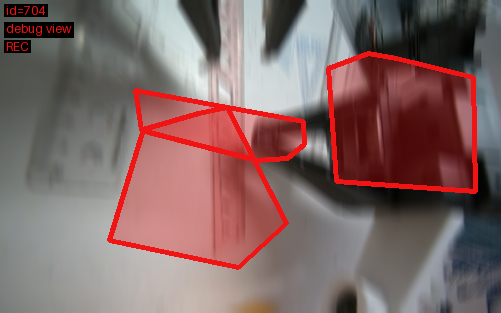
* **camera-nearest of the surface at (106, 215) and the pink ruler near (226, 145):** The surface at (106, 215).
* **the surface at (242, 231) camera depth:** 6.0 inches.
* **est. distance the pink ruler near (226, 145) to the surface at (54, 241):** 3.9 inches.
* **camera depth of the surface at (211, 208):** 5.2 inches.
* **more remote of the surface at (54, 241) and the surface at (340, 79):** The surface at (340, 79).
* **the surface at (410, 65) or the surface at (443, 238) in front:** The surface at (443, 238).
